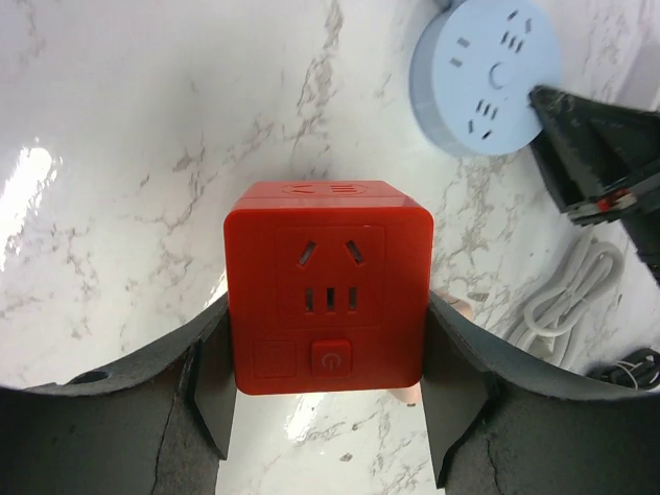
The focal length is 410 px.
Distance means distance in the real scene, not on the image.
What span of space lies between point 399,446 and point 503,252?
18.6 centimetres

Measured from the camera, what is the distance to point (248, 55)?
221 mm

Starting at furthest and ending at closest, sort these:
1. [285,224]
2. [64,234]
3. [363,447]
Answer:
[363,447] → [64,234] → [285,224]

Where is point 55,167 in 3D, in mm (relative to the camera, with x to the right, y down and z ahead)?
(-127, -37, 190)

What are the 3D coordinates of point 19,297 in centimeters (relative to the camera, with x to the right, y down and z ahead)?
(-14.7, 2.3, 19.3)

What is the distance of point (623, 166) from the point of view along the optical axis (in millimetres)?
254

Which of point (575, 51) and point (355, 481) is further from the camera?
point (575, 51)

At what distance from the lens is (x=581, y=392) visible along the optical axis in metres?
0.060

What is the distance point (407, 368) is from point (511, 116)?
0.697 feet

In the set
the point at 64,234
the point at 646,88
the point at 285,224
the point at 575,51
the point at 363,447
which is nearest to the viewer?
the point at 285,224

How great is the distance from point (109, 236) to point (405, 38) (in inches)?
8.47

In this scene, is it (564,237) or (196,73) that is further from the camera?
(564,237)

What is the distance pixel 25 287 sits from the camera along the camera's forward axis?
0.194 meters

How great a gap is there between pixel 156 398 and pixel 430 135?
0.255m

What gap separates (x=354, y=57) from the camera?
25.1cm

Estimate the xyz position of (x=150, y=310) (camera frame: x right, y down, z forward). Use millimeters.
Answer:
(-97, 34, 223)

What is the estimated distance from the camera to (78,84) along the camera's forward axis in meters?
0.188

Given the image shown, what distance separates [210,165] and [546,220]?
303 millimetres

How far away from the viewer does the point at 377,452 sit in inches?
12.78

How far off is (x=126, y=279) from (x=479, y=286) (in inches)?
10.52

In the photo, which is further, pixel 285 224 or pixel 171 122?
pixel 171 122

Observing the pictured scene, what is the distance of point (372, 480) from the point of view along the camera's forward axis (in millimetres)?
328

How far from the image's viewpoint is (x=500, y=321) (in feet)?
1.201
